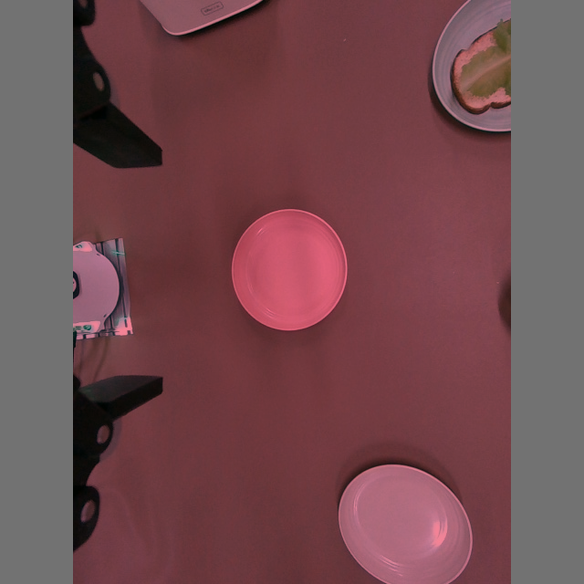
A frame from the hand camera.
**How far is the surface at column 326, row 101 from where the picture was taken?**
approximately 57.0 cm

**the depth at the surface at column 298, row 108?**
approximately 58.4 cm

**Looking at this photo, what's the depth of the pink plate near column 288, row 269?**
approximately 60.1 cm

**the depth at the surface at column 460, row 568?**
approximately 52.0 cm

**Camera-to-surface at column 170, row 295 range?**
approximately 67.6 cm

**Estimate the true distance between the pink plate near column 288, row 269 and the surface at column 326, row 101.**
approximately 27.9 cm

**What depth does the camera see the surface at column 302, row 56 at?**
approximately 57.9 cm

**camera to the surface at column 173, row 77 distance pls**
approximately 65.3 cm

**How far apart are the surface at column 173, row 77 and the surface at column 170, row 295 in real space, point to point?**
approximately 40.7 cm

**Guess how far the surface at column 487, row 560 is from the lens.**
approximately 52.7 cm

